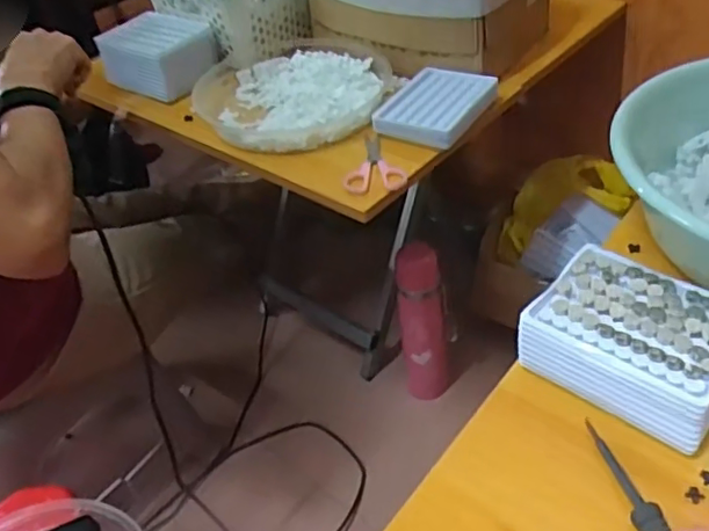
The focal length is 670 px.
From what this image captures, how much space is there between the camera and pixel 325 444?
1.012 m

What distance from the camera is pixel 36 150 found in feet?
1.651

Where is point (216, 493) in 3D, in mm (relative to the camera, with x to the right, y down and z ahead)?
(-192, 318, 951)

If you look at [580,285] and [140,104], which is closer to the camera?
[580,285]

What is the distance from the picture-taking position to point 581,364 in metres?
0.431

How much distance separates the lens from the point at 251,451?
3.334 ft

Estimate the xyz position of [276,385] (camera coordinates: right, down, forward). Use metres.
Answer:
(-0.123, 0.191, 1.079)

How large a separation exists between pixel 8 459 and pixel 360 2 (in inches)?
24.58

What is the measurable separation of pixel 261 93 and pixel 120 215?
32.8 centimetres

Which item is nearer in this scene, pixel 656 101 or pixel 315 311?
pixel 656 101

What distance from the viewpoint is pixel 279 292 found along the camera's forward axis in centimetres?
115.2

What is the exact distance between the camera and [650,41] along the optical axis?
33.59 inches

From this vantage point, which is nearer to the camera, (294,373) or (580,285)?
(580,285)

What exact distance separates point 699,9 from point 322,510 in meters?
0.809

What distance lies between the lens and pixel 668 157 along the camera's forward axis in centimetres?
57.7

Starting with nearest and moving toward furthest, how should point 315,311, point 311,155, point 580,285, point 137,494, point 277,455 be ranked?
point 580,285
point 311,155
point 137,494
point 277,455
point 315,311

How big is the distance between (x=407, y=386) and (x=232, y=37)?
22.42 inches

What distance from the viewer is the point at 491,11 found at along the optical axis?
689mm

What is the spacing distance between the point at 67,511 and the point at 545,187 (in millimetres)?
778

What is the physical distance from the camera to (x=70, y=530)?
0.630 m

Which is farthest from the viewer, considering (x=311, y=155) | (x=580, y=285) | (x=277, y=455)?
(x=277, y=455)

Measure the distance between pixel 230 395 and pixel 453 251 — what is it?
0.429m

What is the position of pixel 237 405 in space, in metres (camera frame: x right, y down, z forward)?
(-0.180, 0.215, 1.047)
